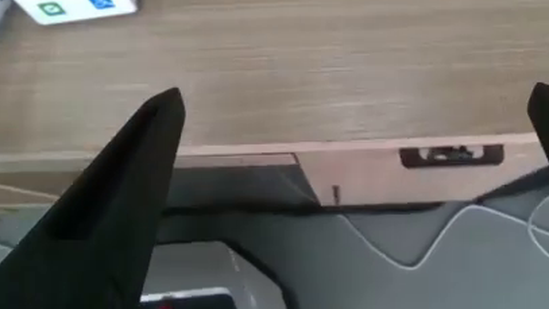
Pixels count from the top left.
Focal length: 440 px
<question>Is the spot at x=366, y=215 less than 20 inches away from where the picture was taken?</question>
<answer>no</answer>
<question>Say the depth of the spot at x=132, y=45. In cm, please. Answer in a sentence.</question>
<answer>The camera is separated from the spot at x=132, y=45 by 40.0 centimetres.</answer>
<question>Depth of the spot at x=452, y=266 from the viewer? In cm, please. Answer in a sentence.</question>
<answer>The distance between the lens and the spot at x=452, y=266 is 101.0 centimetres.</answer>
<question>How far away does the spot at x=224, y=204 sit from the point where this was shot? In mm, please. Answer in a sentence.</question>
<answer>The spot at x=224, y=204 lies at roughly 1098 millimetres from the camera.</answer>
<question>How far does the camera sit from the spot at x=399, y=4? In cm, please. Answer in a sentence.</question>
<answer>The range from the camera to the spot at x=399, y=4 is 38.1 centimetres.</answer>
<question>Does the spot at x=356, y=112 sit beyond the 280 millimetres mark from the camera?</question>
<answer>yes</answer>
